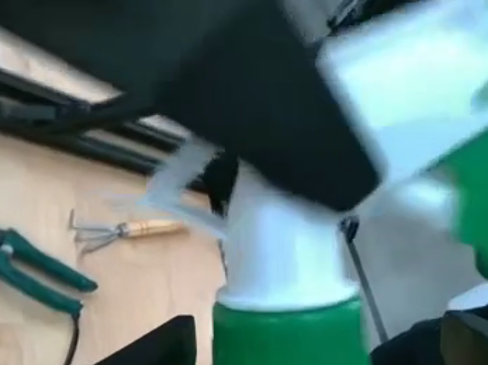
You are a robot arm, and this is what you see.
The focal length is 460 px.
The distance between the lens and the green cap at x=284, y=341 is 76 mm.
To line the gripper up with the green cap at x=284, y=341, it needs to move 8 mm left.
